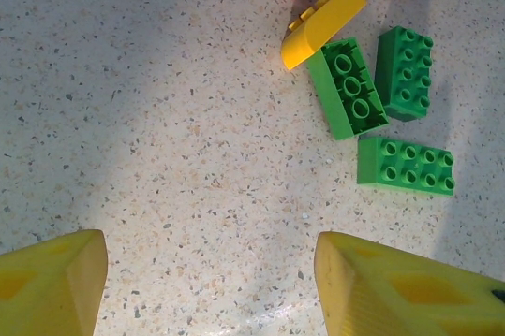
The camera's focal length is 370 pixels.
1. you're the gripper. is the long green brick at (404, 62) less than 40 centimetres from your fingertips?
yes
